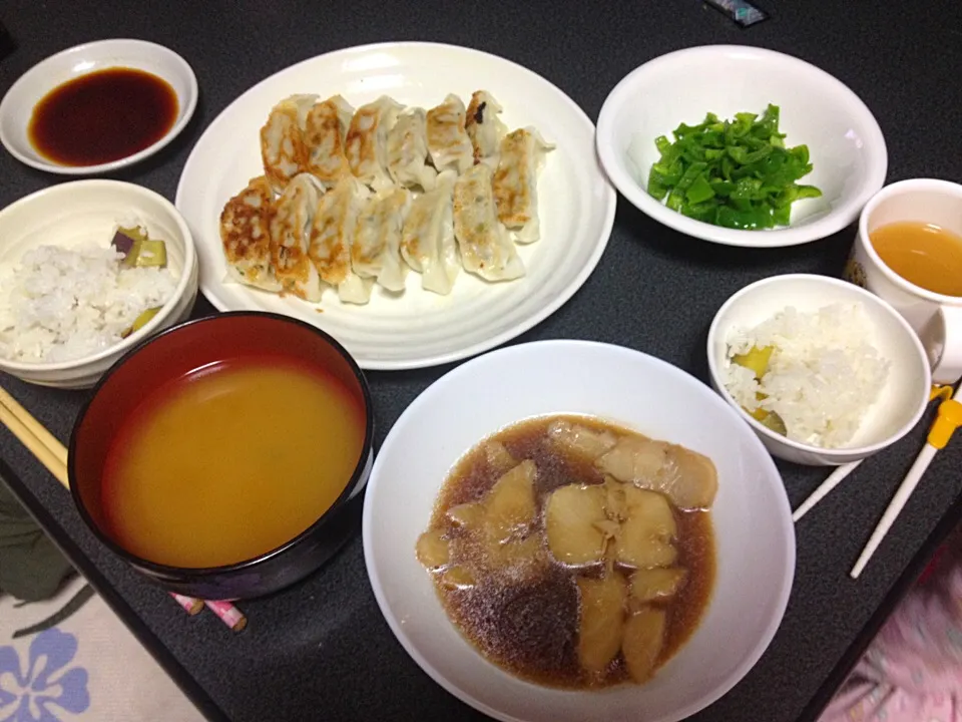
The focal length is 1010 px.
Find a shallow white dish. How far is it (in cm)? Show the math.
Location: (417, 310)
Edges: (182, 177), (609, 226)
Apparent size = √((609 - 182)² + (226 - 177)²) = 430 px
Physical size ≈ 26.0 cm
Distance = focal length · physical size / apparent size = 1010 · 26.0 / 430 = 61.1 cm
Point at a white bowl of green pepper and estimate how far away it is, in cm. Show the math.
Location: (742, 145)
Edges: (599, 123), (886, 169)
Apparent size = √((886 - 599)² + (169 - 123)²) = 291 px
Physical size ≈ 17.5 cm
Distance = focal length · physical size / apparent size = 1010 · 17.5 / 291 = 60.7 cm
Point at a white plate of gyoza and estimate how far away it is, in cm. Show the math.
Location: (399, 202)
Edges: (176, 199), (612, 202)
Apparent size = √((612 - 176)² + (202 - 199)²) = 436 px
Physical size ≈ 26.6 cm
Distance = focal length · physical size / apparent size = 1010 · 26.6 / 436 = 61.6 cm
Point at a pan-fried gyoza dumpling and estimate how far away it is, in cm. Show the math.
Location: (296, 238)
Edges: (296, 175), (296, 295)
Apparent size = 295 - 175 = 120 px
Physical size ≈ 7.1 cm
Distance = focal length · physical size / apparent size = 1010 · 7.1 / 120 = 59.8 cm
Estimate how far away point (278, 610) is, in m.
0.498
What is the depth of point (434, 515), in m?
0.498
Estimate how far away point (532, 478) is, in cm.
50.2
